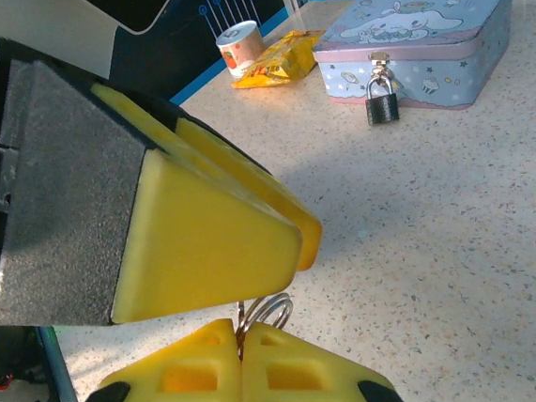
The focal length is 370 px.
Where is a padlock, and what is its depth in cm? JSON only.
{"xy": [382, 108], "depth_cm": 39.5}
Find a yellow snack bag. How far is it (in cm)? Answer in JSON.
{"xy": [286, 61], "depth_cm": 51.9}
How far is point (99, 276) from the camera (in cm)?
7.1
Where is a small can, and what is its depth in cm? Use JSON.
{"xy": [240, 44], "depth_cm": 59.8}
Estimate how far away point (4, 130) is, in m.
0.086
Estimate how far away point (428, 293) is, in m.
0.265
